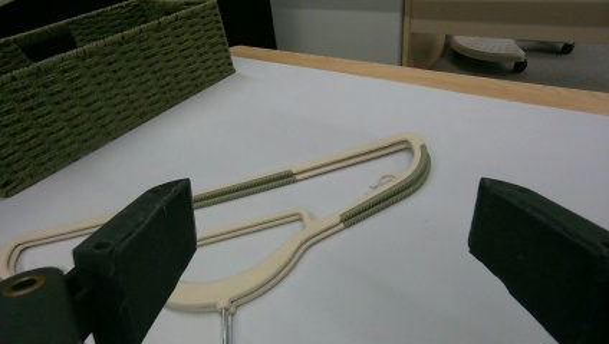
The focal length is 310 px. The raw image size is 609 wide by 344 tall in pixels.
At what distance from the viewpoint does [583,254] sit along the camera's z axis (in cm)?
6.4

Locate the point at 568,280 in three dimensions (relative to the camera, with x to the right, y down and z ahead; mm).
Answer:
(58, 24, 68)

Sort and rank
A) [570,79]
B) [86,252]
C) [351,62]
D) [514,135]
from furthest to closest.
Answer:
[570,79], [351,62], [514,135], [86,252]

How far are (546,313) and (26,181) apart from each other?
0.495 metres

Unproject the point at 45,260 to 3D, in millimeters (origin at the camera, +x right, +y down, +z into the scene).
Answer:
(-235, 81, 282)

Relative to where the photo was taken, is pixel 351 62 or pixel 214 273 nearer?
pixel 214 273

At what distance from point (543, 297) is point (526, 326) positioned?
146mm

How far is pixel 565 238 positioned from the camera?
0.221 feet

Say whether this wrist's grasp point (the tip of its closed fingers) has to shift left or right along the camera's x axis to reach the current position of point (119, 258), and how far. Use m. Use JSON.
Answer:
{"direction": "left", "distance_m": 0.044}

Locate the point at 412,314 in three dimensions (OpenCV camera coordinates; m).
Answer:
(0.070, 0.091, 0.198)

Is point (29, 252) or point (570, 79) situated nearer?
point (29, 252)

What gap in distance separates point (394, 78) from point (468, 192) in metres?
0.278

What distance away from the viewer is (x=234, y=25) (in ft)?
4.985

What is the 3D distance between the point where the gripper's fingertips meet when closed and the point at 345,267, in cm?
13.7

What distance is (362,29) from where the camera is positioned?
4.985ft

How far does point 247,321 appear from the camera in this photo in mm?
211

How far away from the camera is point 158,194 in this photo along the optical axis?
81mm

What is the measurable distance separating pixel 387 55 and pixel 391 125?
1.300m

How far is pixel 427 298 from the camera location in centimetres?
20.4

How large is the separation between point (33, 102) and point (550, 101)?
611mm

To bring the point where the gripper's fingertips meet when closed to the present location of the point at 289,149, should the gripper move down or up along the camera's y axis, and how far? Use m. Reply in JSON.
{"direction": "up", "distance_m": 0.031}

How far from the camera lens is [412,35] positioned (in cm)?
144.6

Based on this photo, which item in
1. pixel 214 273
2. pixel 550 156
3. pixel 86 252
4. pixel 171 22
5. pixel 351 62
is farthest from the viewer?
pixel 351 62

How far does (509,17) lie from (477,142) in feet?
3.843

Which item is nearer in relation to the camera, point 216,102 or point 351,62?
point 216,102

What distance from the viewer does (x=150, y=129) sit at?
0.444 m

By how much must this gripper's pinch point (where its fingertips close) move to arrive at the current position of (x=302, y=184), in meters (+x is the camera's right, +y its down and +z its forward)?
(-0.010, 0.006, 0.196)
